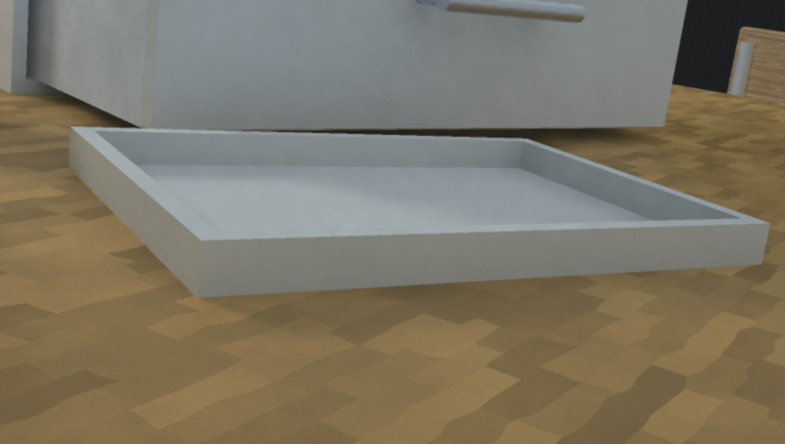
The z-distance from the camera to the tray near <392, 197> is 43.5 cm.
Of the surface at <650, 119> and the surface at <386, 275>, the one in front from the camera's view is the surface at <386, 275>.
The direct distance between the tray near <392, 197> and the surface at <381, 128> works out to 13.4 cm.
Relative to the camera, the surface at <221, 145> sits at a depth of 45.3 cm.
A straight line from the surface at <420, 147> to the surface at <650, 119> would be 26.5 cm long.
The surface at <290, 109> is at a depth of 52.2 cm.
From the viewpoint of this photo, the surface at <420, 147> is 50.4 cm away.
